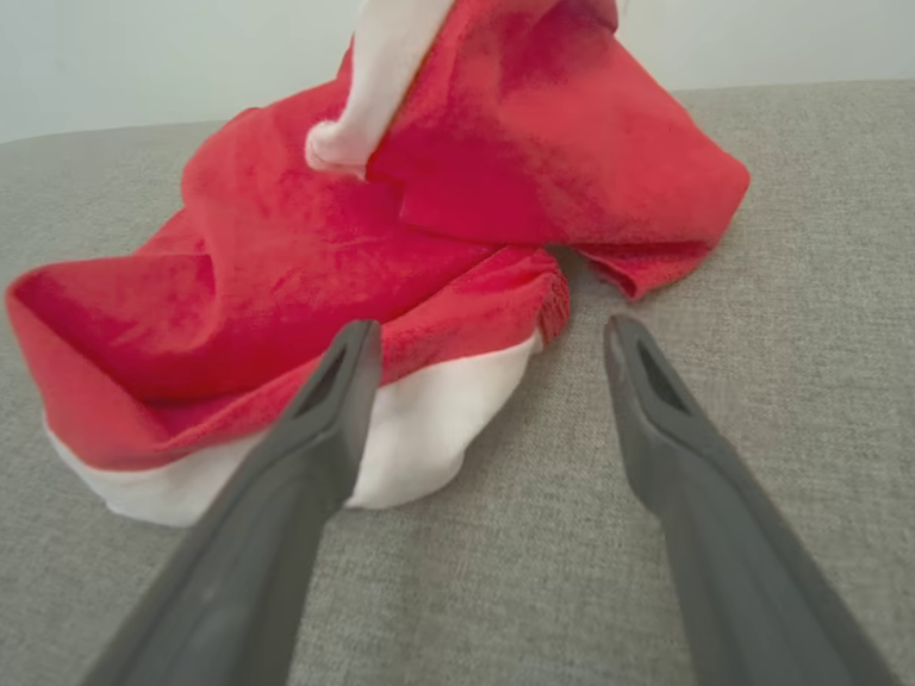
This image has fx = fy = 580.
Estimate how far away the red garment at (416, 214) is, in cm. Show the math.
Physical size ≈ 16.7 cm
Edges: (111, 510), (618, 20)
Size in pixels = √((618 − 111)² + (510 − 20)²) = 705 px
Depth = focal length × physical size / size in pixels = 580 × 16.7 / 705 = 13.7 cm
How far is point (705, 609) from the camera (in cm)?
6.6
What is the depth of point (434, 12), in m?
0.112
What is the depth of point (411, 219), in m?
0.150
